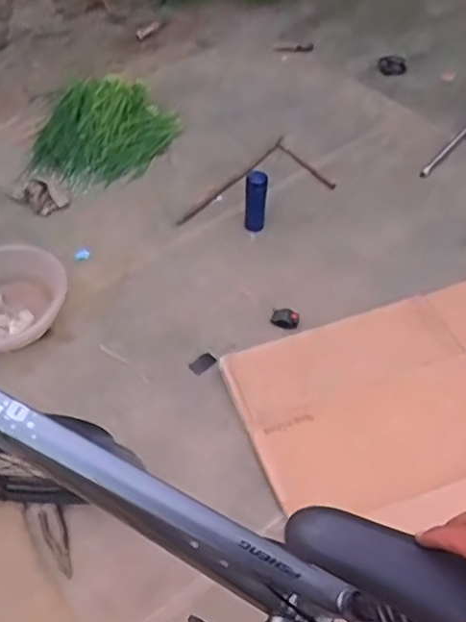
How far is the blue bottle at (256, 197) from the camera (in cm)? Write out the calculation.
Edges: (257, 169), (253, 232)
Physical size ≈ 17.9 cm
Apparent size = sqrt((257 - 253)^2 + (232 - 169)^2) = 63 px
Focal length ≈ 630 px
Distance = focal length * physical size / apparent size = 630 * 17.9 / 63 = 179.0 cm
